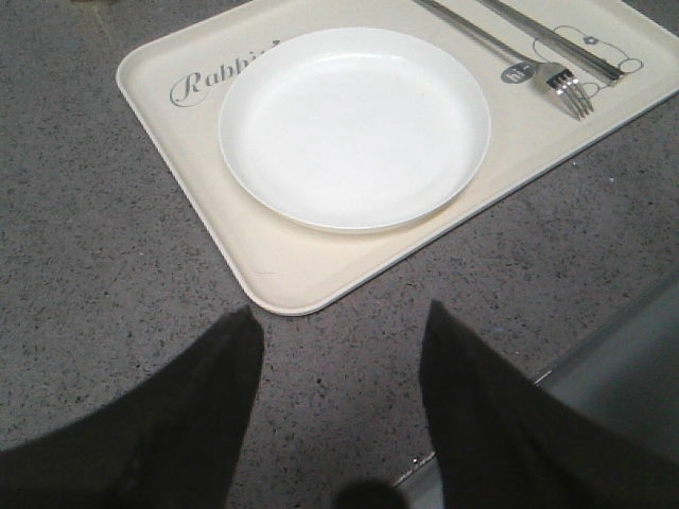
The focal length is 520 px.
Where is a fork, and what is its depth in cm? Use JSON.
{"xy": [553, 76], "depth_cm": 38.1}
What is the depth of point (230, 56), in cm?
41.6
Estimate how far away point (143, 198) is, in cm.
34.6
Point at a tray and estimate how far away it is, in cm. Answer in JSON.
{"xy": [293, 267], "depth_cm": 31.4}
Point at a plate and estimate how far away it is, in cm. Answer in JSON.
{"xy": [354, 129], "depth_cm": 36.9}
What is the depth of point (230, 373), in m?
0.104
